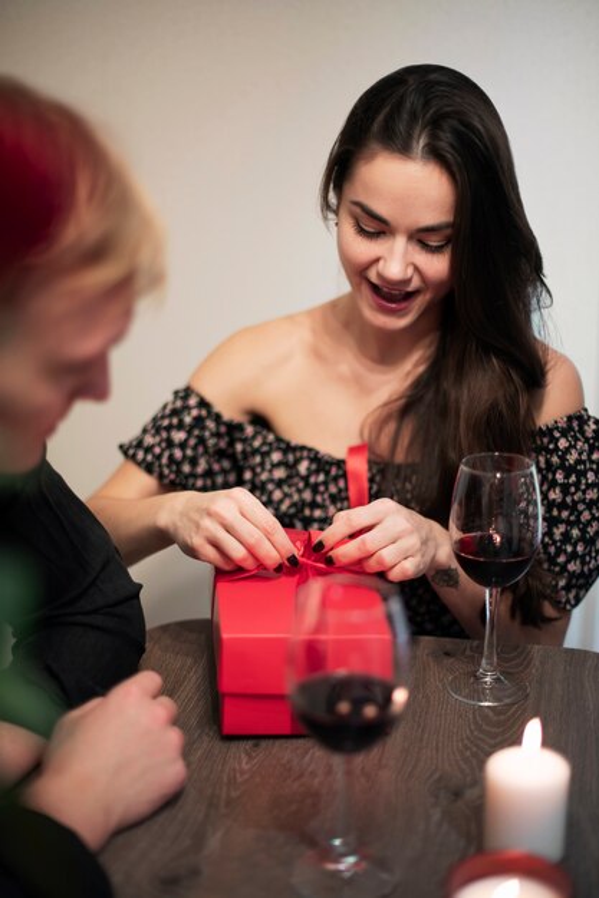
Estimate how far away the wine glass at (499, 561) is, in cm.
129.0
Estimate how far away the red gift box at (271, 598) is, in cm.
120.1
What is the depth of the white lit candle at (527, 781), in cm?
98.5
